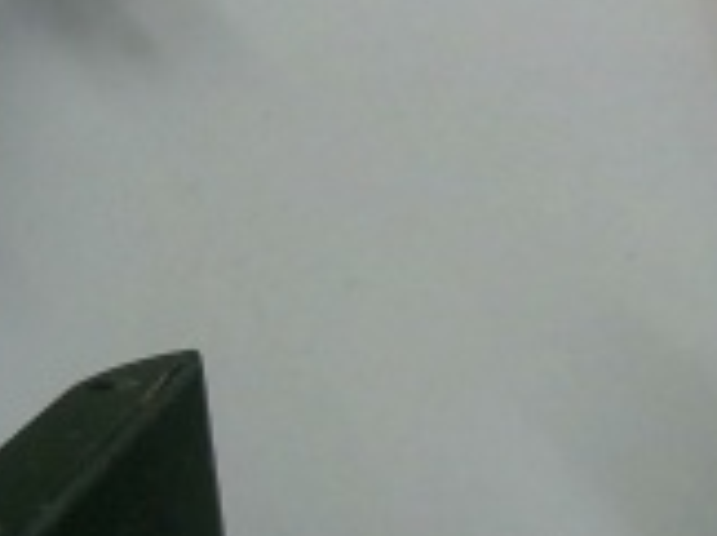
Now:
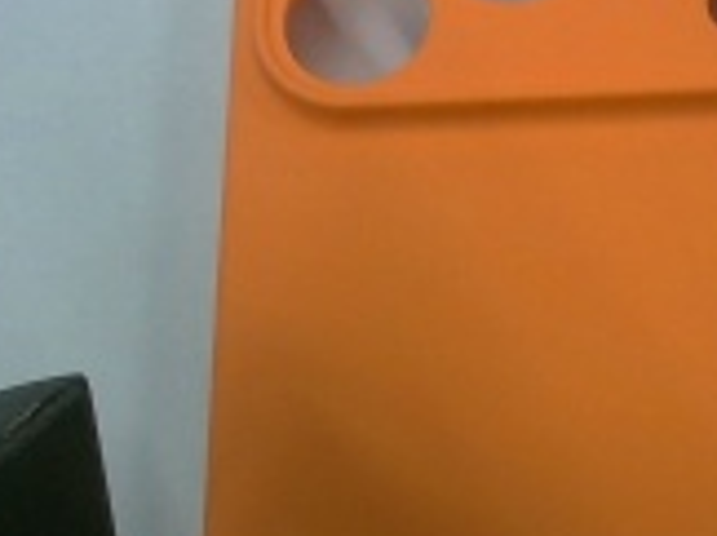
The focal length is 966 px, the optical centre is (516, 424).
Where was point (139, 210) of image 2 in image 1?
out of view
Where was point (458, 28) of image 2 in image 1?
out of view
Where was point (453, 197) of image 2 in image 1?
out of view
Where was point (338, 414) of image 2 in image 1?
out of view
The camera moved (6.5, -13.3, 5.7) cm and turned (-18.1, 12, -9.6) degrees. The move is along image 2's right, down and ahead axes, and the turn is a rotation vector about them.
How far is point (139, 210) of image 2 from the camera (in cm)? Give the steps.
Match in image 1: out of view, so can't triangulate
Depth by eye: about 12.3 cm
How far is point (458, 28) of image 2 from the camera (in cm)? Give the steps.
Match in image 1: out of view, so can't triangulate
Depth by eye: about 10.8 cm
